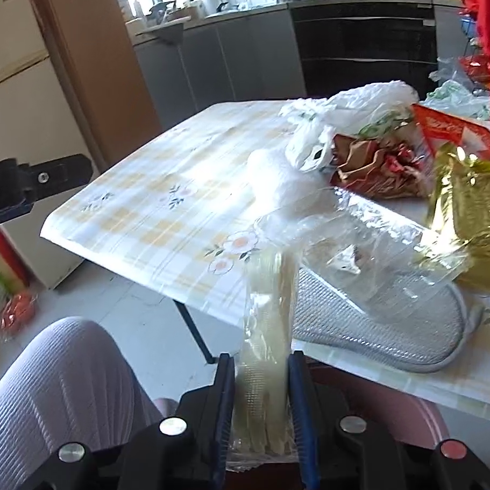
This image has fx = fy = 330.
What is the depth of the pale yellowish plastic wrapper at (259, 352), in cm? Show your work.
True span ≈ 2.0 cm
Opposite edges: (239, 352), (289, 353)
Apparent span = √((289 − 239)² + (353 − 352)²) = 50 px
Depth = focal length × true span / apparent span = 330 × 2.0 / 50 = 13.2 cm
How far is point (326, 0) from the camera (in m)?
1.437
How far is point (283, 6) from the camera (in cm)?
157.3
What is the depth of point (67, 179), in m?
0.150
